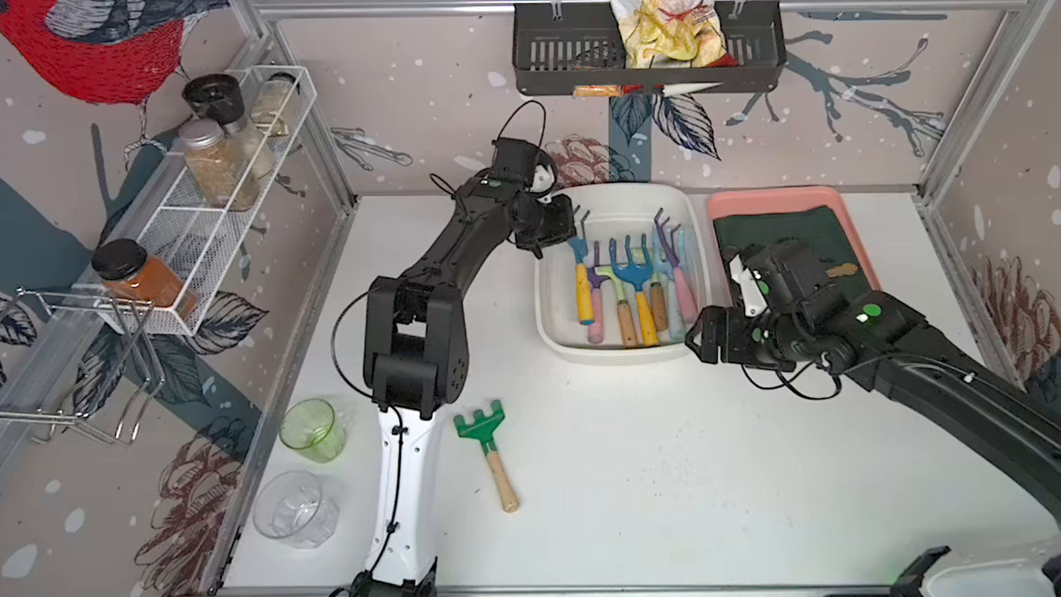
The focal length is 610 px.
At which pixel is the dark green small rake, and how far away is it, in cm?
(483, 426), 92.1 cm
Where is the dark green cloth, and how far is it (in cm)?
(793, 236), 115.0 cm
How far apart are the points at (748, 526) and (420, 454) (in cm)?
46.4
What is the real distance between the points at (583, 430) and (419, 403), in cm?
34.8
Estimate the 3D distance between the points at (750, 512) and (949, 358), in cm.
43.4
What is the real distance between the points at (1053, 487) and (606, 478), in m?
0.557
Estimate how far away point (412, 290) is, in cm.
63.0
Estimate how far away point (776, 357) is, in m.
0.671
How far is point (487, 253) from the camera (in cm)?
74.3
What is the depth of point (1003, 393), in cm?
48.6
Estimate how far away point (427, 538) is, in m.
0.674
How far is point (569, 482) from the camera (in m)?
0.868
